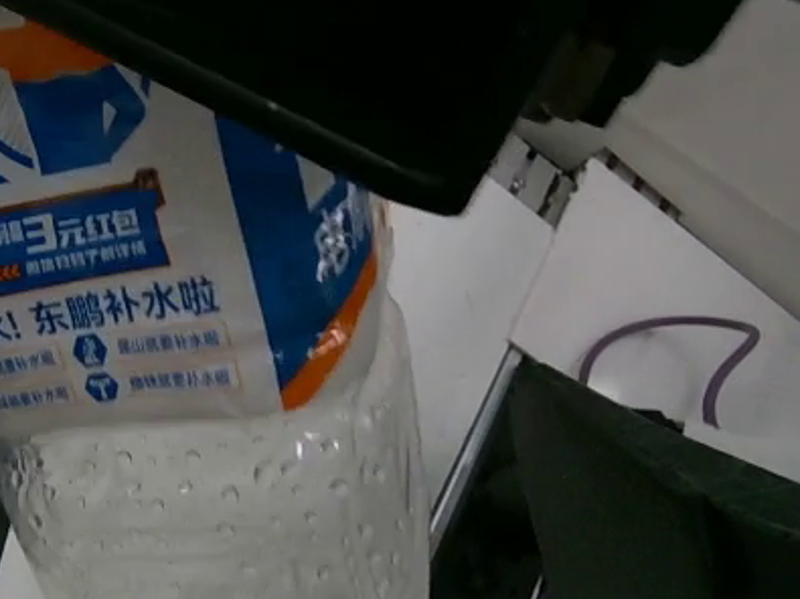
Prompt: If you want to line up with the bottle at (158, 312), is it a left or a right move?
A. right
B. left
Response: B. left

